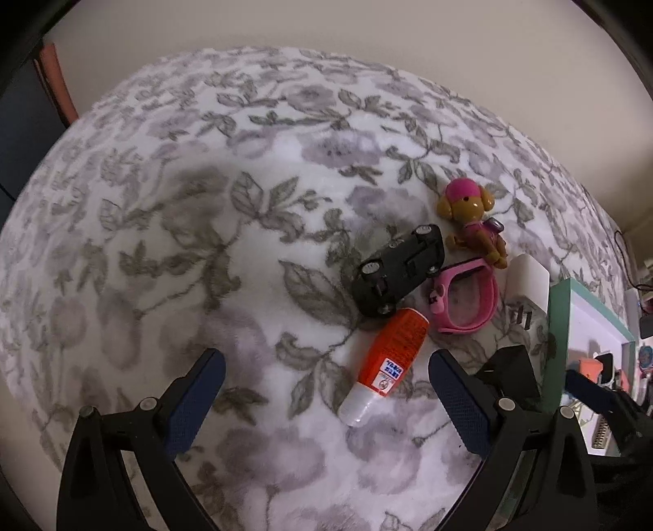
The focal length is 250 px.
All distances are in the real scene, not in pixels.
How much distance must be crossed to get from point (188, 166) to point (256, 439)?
22.7 cm

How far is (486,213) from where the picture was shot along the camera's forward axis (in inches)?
7.92

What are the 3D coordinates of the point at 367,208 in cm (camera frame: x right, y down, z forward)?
(3.3, -5.6, 18.8)

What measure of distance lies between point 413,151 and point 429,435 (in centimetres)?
24.7

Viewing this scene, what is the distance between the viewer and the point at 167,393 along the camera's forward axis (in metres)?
0.070

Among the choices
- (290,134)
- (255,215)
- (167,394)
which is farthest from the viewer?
(290,134)

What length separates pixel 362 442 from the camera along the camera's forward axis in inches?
5.14

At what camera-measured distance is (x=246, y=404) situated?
0.133 m

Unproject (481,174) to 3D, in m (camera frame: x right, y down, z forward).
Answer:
(0.170, -0.115, 0.217)

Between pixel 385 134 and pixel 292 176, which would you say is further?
pixel 385 134

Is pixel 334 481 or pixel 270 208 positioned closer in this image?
pixel 334 481

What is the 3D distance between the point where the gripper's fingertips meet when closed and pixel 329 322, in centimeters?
2.6

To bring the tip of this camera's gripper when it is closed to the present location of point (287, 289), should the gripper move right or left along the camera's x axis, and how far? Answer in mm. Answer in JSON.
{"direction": "left", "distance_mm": 24}

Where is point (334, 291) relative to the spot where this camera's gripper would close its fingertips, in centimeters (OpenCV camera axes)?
(0.6, -2.8, 3.2)

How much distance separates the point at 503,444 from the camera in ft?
0.148

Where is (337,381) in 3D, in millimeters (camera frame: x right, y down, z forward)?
(7, 61, 143)

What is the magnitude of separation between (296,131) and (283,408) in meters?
0.237

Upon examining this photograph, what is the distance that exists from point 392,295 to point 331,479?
0.404 ft

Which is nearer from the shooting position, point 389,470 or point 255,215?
point 389,470

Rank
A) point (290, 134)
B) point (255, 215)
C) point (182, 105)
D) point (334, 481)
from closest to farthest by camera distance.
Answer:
point (334, 481)
point (255, 215)
point (290, 134)
point (182, 105)

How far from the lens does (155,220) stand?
6.63 inches

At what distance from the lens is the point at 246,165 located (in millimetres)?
190

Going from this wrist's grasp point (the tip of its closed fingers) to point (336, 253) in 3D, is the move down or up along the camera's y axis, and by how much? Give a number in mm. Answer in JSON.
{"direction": "up", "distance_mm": 54}

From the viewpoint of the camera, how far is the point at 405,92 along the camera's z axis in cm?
27.0

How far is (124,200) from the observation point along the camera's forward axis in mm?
174

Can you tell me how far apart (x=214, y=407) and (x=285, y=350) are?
59 mm

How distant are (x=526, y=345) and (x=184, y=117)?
0.432 meters
